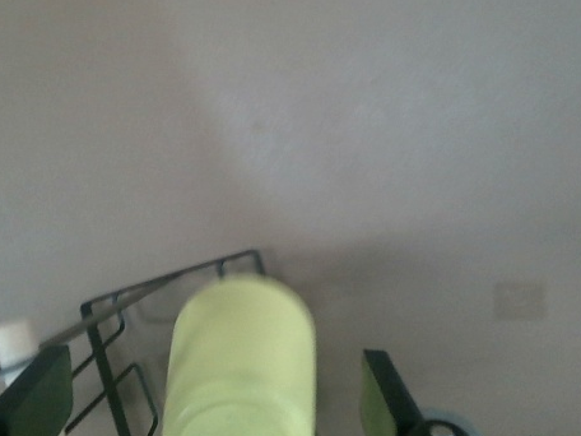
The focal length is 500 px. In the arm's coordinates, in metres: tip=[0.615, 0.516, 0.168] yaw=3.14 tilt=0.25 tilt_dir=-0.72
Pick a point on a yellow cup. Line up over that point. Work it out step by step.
Yellow cup: pixel (241, 376)
Going straight down, the gripper lands at: (227, 351)
Error right in the picture: about 0.006 m
Error up in the picture: about -0.006 m
Picture right, in the arm's axes = (cos(yaw), sin(yaw)) = (cos(3.14), sin(3.14)) = (-1.000, 0.002)
Picture up, in the arm's axes = (-sin(yaw), cos(yaw)) = (-0.002, -1.000)
Move = error right * picture right + error up * picture up = 0.006 * (-1.000, 0.002) + (-0.006) * (-0.002, -1.000) = (-0.006, 0.006) m
Goal = tip + move = (0.615, 0.516) + (-0.006, 0.006) = (0.609, 0.522) m
Distance to move = sqrt((-0.006)^2 + 0.006^2) = 0.008 m
Already lined up (within 0.02 m)? 0.008 < 0.02, so yes
